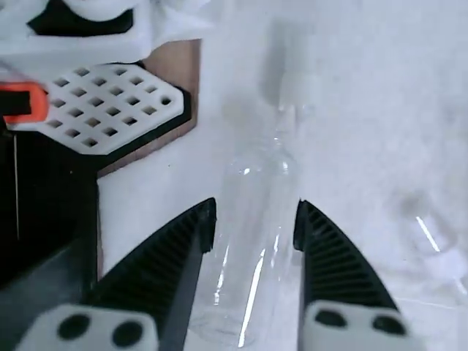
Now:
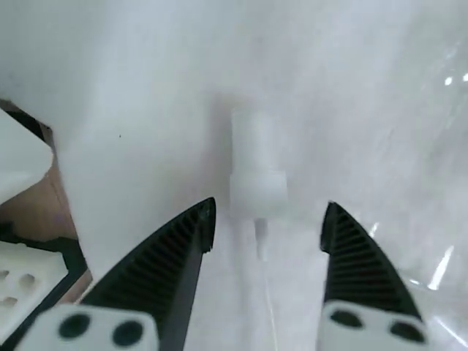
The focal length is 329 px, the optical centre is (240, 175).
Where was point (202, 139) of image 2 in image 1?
[304, 63]
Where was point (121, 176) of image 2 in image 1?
[241, 68]
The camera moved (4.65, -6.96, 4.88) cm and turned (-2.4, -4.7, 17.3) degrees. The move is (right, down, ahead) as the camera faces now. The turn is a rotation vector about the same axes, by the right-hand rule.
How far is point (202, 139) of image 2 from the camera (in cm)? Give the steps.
In image 1: (304, 63)
Lens distortion: small
Without the rotation = (304, 63) rotated by (2.4, 4.7, -17.3) degrees = (294, 27)
Parallax in y = 27 - 139 = -112 px
Pixels from centre = 27 - 175 = -148 px
Depth = (focal length · move down - pixels from centre · move ahead) / parallax = (329 · (-6.96) - (-148) · 4.88) / (-112) = (-2289.84 - (-722.24)) / (-112) = -1567.6 / (-112) = 14.0 cm
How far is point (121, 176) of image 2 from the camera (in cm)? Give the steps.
In image 1: (241, 68)
Lens distortion: small
Without the rotation = (241, 68) rotated by (2.4, 4.7, -17.3) degrees = (233, 53)
Parallax in y = 53 - 176 = -123 px
Pixels from centre = 53 - 175 = -122 px
Depth = (focal length · move down - pixels from centre · move ahead) / parallax = (329 · (-6.96) - (-122) · 4.88) / (-123) = (-2289.84 - (-595.36)) / (-123) = -1694.48 / (-123) = 13.8 cm
